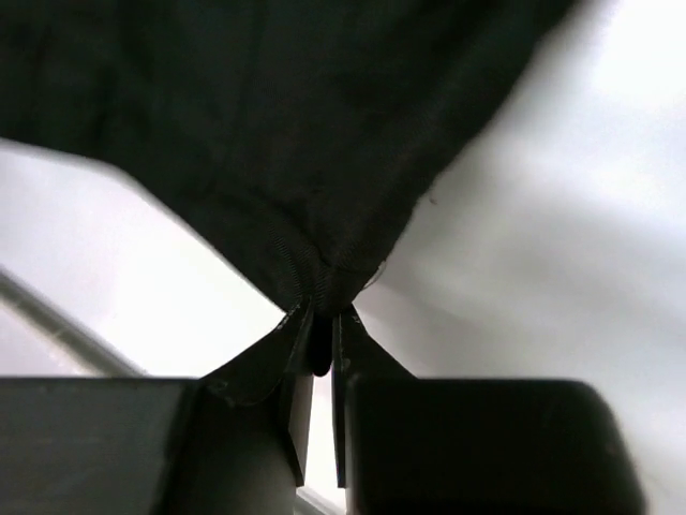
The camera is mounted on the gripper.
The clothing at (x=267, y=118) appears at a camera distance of 0.195 meters.
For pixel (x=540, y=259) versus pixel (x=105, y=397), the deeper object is pixel (x=540, y=259).
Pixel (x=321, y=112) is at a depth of 0.182 meters.
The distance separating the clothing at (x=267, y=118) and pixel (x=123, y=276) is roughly 0.172 meters.
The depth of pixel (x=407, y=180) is 0.172 meters.
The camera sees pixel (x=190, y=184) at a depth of 0.226 meters.
